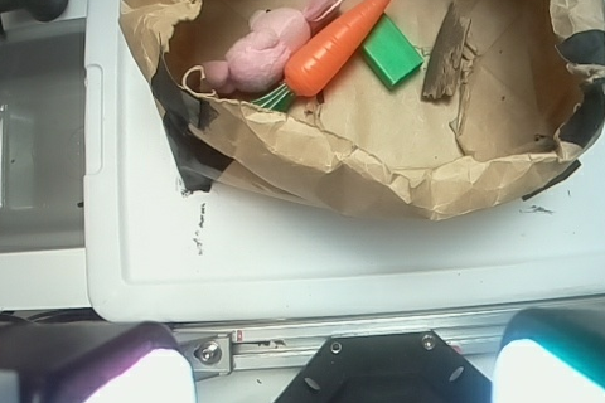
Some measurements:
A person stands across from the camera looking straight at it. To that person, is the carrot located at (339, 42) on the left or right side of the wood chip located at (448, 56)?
right
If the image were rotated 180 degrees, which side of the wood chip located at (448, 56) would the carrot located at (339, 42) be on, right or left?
right
